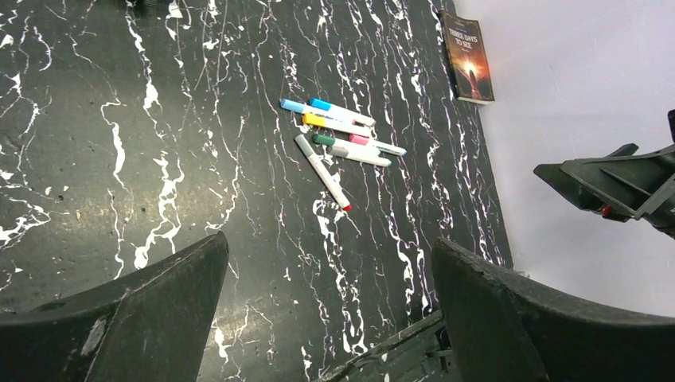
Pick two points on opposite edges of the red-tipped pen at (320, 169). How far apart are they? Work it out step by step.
True size ~ 12.1 cm
Edge pixels: (298, 136), (347, 209)
Size in the image = sqrt((347 - 298)**2 + (209 - 136)**2) = 88 px
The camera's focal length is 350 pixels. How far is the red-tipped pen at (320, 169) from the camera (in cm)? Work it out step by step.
Depth = focal length * true size / size in the image = 350 * 12.1 / 88 = 48.1 cm
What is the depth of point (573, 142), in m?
0.717
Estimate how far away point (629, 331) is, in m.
0.048
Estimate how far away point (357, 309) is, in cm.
46.9
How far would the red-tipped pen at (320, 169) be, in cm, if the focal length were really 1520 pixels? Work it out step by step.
Depth = focal length * true size / size in the image = 1520 * 12.1 / 88 = 209.0 cm
